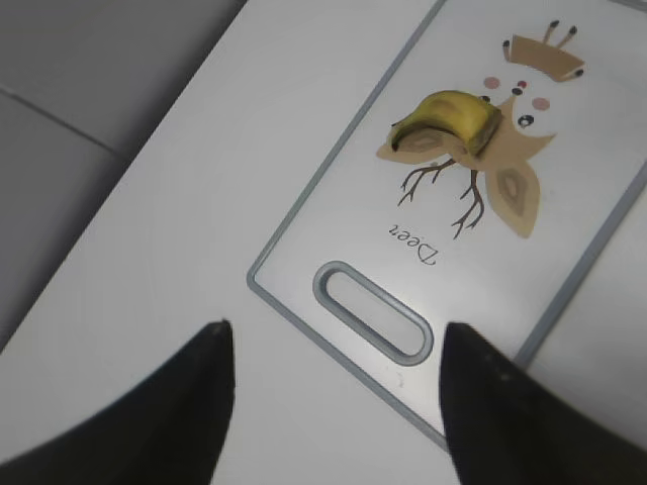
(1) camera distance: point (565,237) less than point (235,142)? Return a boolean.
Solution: True
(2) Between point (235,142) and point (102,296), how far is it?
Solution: 208 mm
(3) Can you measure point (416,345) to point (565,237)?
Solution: 134 mm
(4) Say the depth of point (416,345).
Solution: 380 mm
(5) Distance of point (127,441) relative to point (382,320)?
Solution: 334 mm
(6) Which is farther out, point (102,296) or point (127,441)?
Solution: Point (102,296)
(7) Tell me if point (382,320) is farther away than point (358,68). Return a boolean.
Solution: False
